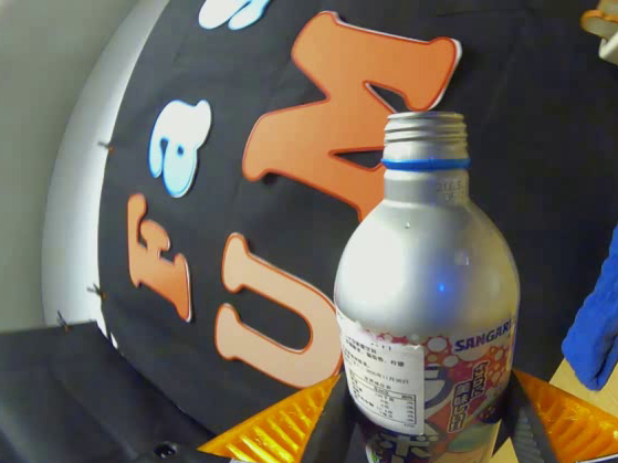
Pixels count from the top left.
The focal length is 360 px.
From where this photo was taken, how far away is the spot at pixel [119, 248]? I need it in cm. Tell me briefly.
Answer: 85.3 cm.
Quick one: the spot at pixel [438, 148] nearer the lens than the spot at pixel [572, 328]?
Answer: Yes.
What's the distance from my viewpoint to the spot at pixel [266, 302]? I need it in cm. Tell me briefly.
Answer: It's roughly 59.4 cm from the lens.
